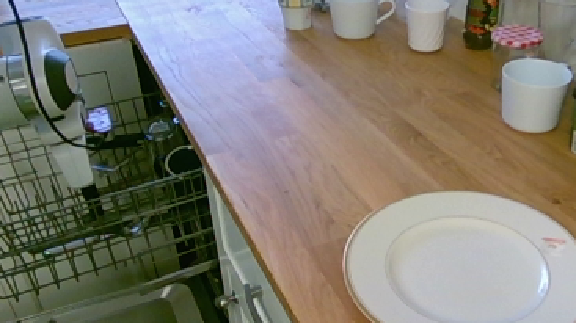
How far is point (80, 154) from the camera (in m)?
0.934
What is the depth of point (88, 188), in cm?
102.8
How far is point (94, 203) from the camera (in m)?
1.050
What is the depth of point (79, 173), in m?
0.941
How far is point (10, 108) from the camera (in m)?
0.829
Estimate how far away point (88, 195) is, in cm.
103.5
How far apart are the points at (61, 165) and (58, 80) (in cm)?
15.1
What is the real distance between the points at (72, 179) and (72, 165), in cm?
2.3
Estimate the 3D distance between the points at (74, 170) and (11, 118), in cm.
12.7
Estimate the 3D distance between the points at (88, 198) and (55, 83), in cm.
26.6
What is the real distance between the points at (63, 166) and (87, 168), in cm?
3.3
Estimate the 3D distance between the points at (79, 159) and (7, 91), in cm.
15.3
